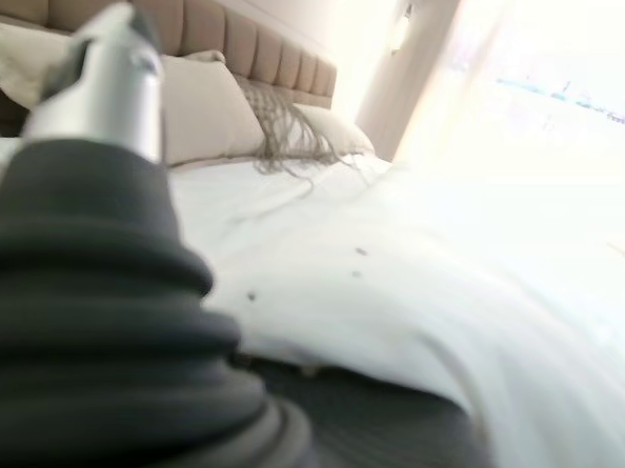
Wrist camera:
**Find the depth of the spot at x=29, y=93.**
roughly 24.1 in

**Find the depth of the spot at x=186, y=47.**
roughly 38.5 in

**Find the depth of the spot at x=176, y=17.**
roughly 36.0 in

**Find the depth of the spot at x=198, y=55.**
roughly 39.7 in

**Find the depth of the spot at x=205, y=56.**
roughly 40.4 in

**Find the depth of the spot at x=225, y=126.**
roughly 34.9 in

